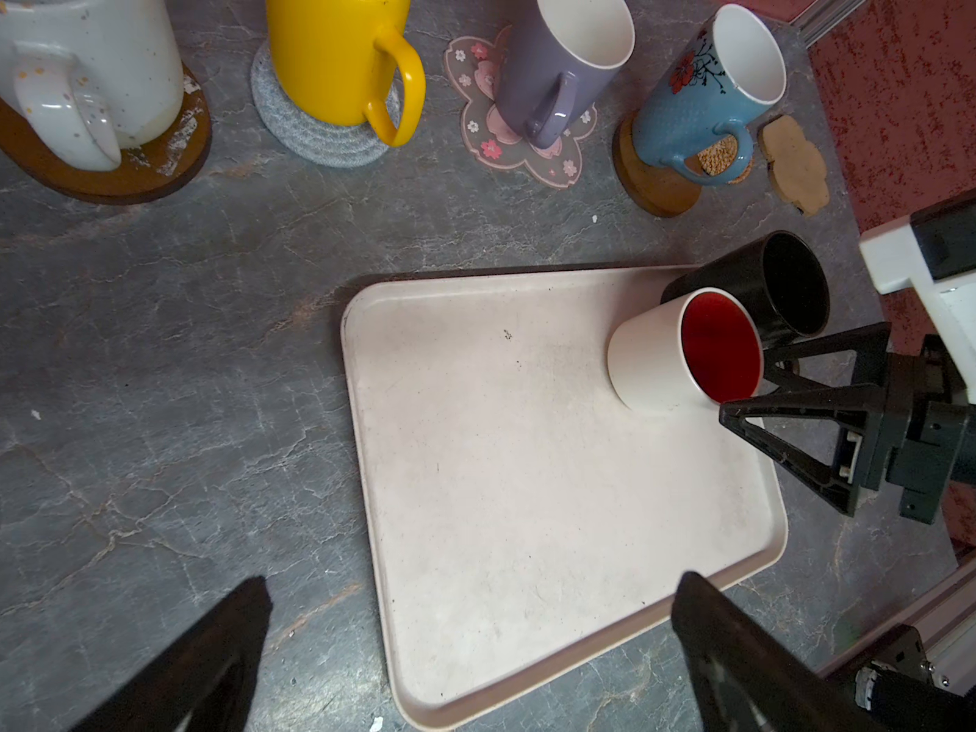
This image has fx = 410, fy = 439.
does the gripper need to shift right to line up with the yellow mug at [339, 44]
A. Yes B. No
B. No
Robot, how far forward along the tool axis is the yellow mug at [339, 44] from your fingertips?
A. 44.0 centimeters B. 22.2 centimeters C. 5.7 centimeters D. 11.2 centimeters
B. 22.2 centimeters
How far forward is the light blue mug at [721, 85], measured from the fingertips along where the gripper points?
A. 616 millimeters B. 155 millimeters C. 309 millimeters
C. 309 millimeters
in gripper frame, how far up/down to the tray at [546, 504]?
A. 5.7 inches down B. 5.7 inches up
A. 5.7 inches down
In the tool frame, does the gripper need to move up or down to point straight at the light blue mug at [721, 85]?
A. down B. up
B. up
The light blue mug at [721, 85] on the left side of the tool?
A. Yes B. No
B. No
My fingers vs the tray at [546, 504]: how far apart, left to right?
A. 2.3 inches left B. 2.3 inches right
B. 2.3 inches right
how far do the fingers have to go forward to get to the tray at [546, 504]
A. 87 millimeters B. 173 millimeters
B. 173 millimeters
